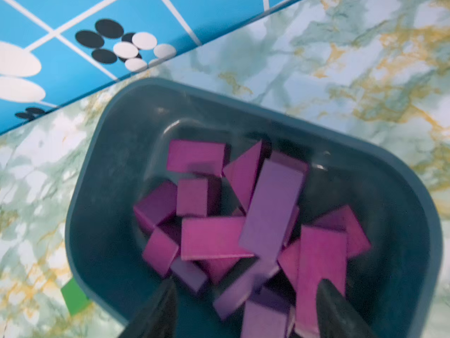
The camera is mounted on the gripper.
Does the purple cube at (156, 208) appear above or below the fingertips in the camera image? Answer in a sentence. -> In the camera image, the purple cube at (156, 208) is above the fingertips.
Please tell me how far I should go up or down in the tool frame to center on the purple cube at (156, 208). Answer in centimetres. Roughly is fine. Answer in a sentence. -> The gripper's vertical error to the purple cube at (156, 208), expressed in its own frame, is 5 cm down.
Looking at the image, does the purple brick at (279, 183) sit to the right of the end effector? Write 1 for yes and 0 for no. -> 1
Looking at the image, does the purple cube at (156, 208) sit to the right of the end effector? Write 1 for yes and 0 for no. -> 0
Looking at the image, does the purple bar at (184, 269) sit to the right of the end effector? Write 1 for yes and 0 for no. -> 0
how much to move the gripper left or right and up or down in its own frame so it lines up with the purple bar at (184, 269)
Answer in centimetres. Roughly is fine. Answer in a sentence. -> Aligning the claw with the purple bar at (184, 269) in the end effector's frame takes 5 cm left and 8 cm down.
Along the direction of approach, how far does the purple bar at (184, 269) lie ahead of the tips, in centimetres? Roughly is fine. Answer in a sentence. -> The forward distance from the fingertips along the gripper's pointing direction to the purple bar at (184, 269) is 7 cm.
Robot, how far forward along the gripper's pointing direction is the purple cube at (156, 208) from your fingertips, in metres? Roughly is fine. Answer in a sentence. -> Along the tool axis, the purple cube at (156, 208) sits beyond the tool tip by 0.11 m.
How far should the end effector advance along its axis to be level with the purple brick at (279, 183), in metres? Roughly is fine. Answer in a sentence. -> The approach depth from the fingertips to the purple brick at (279, 183) is about 0.08 m.
